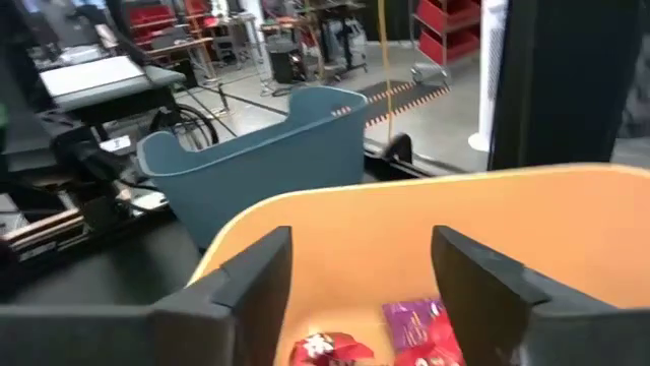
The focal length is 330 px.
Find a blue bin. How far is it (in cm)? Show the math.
Position in the image: (299, 156)
Edges: (165, 195), (362, 135)
Size in the image = √((362 - 165)² + (195 - 135)²) = 206 px
Physical size ≈ 24.0 cm
Depth = focal length · physical size / size in the image = 330 · 24.0 / 206 = 38.4 cm
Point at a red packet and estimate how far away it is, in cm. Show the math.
Position in the image: (323, 349)
Edges: (293, 349), (370, 349)
Size in the image = 370 - 293 = 77 px
Physical size ≈ 5.1 cm
Depth = focal length · physical size / size in the image = 330 · 5.1 / 77 = 21.9 cm
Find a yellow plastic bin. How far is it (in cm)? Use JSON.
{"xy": [561, 217], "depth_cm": 22.3}
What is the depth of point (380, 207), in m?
0.24
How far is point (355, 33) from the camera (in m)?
4.79
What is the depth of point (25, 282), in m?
0.42
